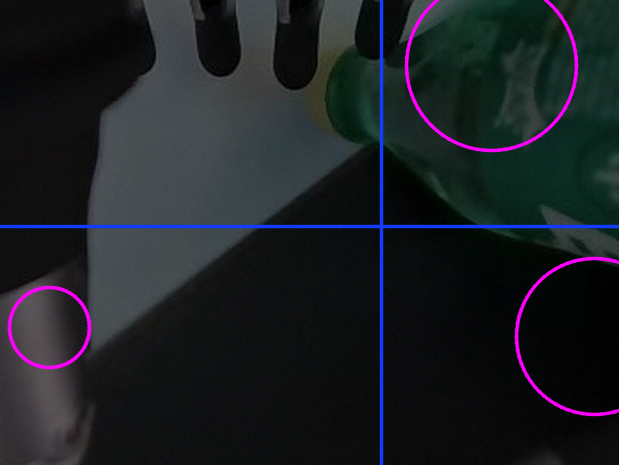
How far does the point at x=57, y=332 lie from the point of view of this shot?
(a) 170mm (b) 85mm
(b)
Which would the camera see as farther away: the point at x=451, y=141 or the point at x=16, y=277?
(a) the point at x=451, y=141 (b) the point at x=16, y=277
(a)
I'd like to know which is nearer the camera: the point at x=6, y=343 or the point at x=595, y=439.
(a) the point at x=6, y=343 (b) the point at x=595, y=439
(a)
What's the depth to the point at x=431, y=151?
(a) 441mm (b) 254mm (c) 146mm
(c)
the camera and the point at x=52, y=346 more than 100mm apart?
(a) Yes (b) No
(b)
